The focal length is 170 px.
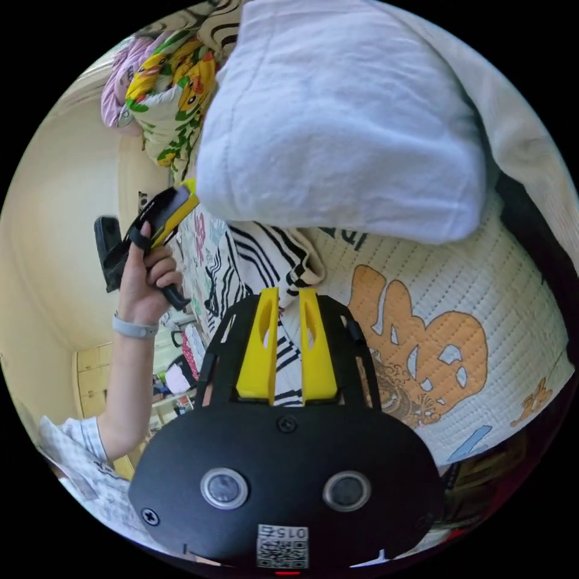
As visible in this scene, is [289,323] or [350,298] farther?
[289,323]

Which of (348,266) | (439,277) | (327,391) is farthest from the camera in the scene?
(348,266)

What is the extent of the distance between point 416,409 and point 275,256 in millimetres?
234

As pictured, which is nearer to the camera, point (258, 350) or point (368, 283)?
point (258, 350)

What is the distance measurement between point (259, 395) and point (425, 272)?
0.128m

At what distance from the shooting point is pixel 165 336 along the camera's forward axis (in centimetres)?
235.4

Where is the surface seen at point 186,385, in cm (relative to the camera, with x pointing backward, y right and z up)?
(-154.2, -113.6, -102.0)

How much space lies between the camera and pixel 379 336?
0.135 metres

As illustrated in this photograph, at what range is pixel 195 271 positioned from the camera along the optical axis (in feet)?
2.427

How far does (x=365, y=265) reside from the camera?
0.135 m

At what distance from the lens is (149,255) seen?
179 millimetres

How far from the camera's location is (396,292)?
118mm

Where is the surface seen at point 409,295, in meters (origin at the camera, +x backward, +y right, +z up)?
(-0.110, 0.091, -0.001)

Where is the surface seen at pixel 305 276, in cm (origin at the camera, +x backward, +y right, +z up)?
(-17.7, 1.8, 1.8)

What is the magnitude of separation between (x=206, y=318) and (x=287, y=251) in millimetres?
719

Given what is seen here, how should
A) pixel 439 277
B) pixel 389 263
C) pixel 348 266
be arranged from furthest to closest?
pixel 348 266, pixel 389 263, pixel 439 277

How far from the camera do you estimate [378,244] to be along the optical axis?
0.122 metres

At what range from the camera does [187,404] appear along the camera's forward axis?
73.35 inches

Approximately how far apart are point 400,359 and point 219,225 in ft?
1.357

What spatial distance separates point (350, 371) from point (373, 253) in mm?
100

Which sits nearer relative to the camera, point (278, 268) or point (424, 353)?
point (424, 353)

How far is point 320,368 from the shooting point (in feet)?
0.222

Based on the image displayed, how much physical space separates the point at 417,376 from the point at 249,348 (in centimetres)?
14.0
